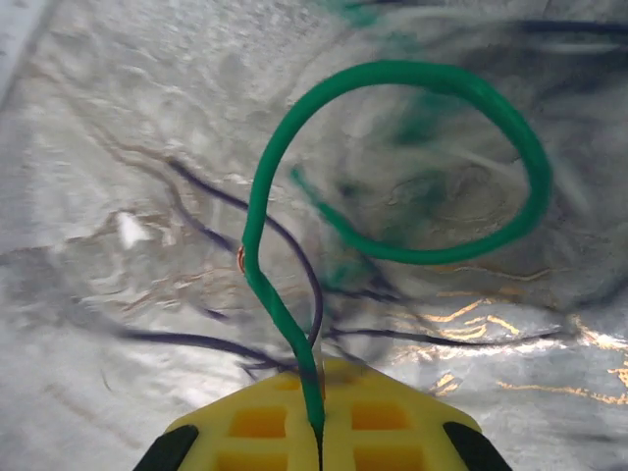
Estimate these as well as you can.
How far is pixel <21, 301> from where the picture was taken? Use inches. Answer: 11.2 inches from the camera.
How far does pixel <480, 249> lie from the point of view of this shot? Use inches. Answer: The depth is 4.0 inches.
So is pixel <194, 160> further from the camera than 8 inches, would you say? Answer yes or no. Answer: No.
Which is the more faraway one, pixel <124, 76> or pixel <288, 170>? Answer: That's pixel <124, 76>.
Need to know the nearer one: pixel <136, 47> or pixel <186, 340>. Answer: Pixel <136, 47> is closer.
